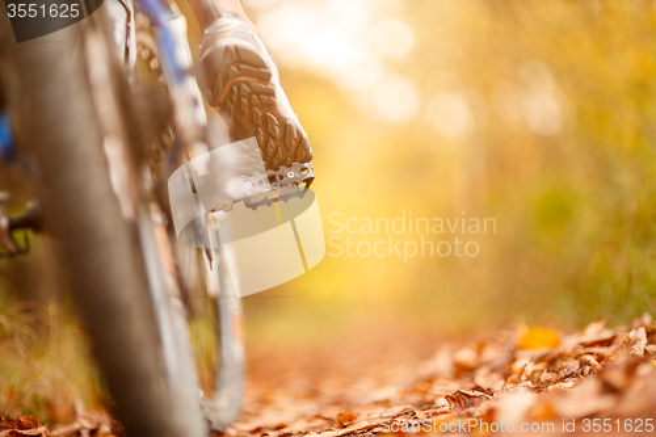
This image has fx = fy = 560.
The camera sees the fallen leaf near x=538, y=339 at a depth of 92.3 cm.
